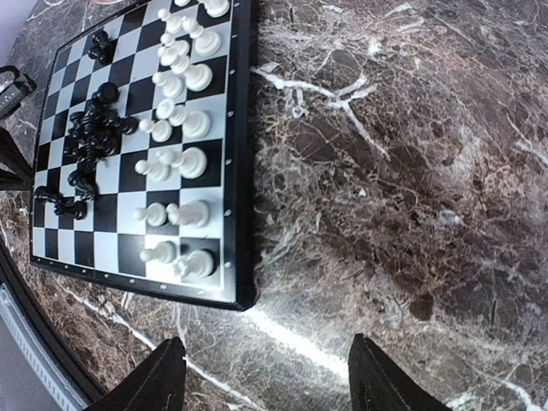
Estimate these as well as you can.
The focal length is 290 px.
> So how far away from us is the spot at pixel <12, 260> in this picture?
Roughly 31.5 cm.
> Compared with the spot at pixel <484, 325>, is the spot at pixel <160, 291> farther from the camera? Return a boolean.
True
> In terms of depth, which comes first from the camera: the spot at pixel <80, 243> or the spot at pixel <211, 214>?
the spot at pixel <211, 214>
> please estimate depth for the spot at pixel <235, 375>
The camera is 18.8 cm from the spot at pixel <235, 375>.
